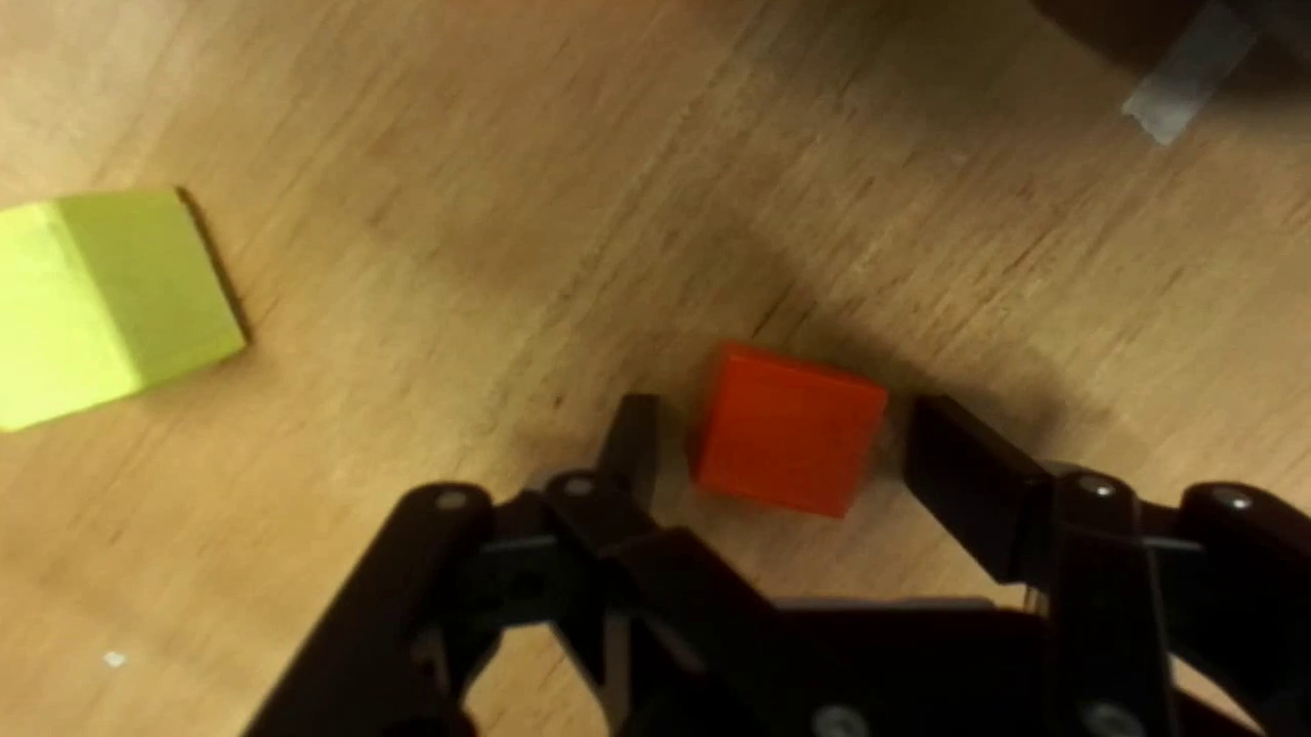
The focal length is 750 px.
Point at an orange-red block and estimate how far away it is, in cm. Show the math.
Location: (794, 418)
Endpoints: (708, 412), (868, 454)
Span in pixels = sqrt((868 - 708)**2 + (454 - 412)**2) = 165 px
Real span ~ 3.2 cm
Depth = focal length * real span / span in pixels = 750 * 3.2 / 165 = 14.5 cm
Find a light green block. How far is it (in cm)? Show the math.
Location: (116, 310)
Endpoints: (65, 198), (126, 395)
Span in pixels = sqrt((126 - 65)**2 + (395 - 198)**2) = 206 px
Real span ~ 3.3 cm
Depth = focal length * real span / span in pixels = 750 * 3.3 / 206 = 12.0 cm
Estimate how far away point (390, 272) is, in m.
0.151
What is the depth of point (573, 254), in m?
0.150
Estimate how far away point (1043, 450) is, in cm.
16.3
